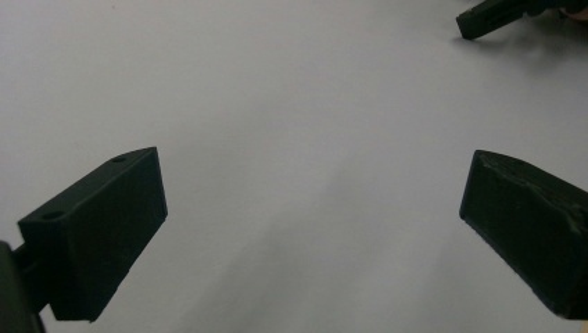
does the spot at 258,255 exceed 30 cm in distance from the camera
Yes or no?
No.
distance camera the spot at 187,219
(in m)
Looks like 0.157 m.
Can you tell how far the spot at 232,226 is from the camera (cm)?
Maybe 15.7 cm.
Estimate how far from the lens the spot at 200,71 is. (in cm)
Roughly 21.8 cm from the viewpoint.
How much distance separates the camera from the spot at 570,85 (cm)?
Roughly 23.0 cm.
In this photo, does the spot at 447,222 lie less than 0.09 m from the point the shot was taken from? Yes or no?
No.
